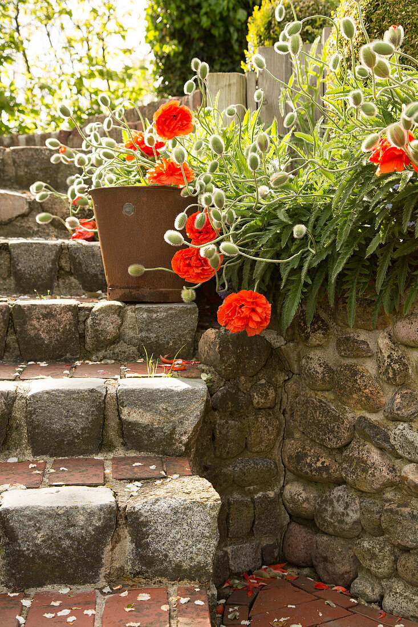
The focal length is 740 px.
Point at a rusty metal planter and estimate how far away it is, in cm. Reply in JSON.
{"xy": [137, 240], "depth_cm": 178.7}
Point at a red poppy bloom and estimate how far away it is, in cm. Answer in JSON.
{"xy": [244, 312], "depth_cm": 156.6}
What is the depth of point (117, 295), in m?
1.834
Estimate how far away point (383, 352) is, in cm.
158.2
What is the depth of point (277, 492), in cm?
179.2
